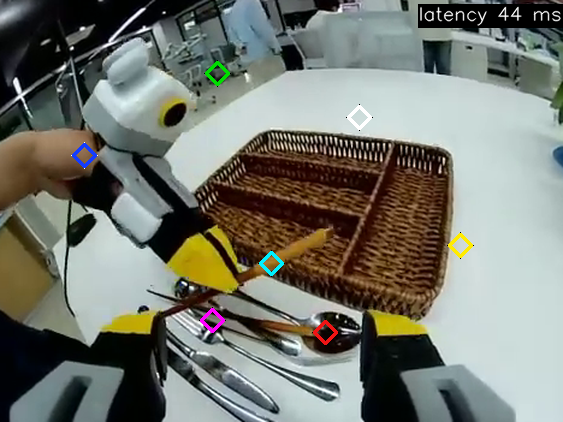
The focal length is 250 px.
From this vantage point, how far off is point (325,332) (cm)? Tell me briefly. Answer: The depth of point (325,332) is 21.6 cm.
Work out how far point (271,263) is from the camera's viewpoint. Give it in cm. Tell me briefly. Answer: Along the camera's viewing axis, point (271,263) is 17.1 cm out.
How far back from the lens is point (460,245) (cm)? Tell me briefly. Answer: The range from the camera to point (460,245) is 25.8 cm.
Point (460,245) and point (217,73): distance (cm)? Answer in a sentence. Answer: A straight line from point (460,245) to point (217,73) would be 533.8 cm long.
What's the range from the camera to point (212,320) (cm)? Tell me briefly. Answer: The image puts point (212,320) at a depth of 26.8 cm.
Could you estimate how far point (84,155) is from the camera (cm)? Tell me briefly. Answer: The image puts point (84,155) at a depth of 13.6 cm.
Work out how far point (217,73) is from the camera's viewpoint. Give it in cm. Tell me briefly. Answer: Point (217,73) is at a depth of 451.7 cm.
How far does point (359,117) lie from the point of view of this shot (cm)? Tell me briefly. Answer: The camera's distance to point (359,117) comes out to 55.7 cm.
